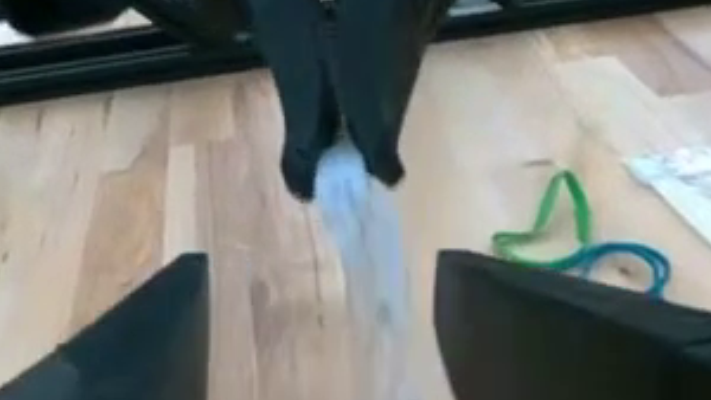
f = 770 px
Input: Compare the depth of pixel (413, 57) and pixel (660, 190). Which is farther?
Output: pixel (660, 190)
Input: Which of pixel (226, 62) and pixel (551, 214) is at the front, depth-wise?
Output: pixel (551, 214)
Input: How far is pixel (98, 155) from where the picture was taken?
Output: 48.7 centimetres
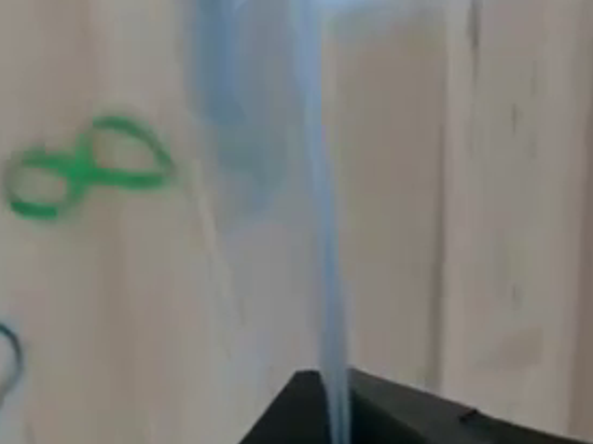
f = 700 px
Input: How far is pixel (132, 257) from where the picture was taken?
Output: 27.9 centimetres
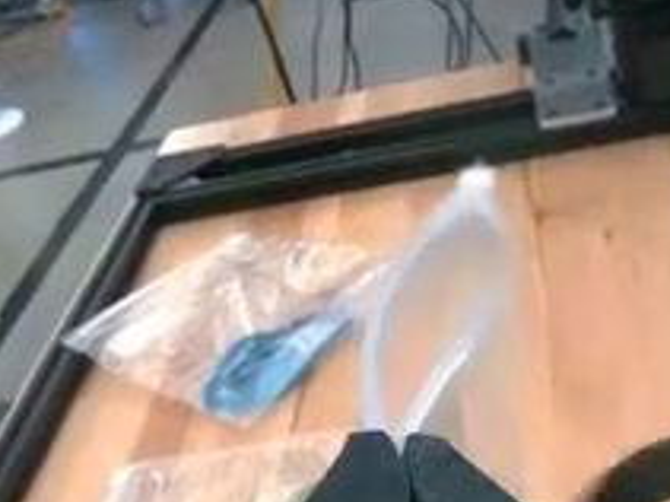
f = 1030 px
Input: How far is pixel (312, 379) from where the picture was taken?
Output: 55.0 centimetres
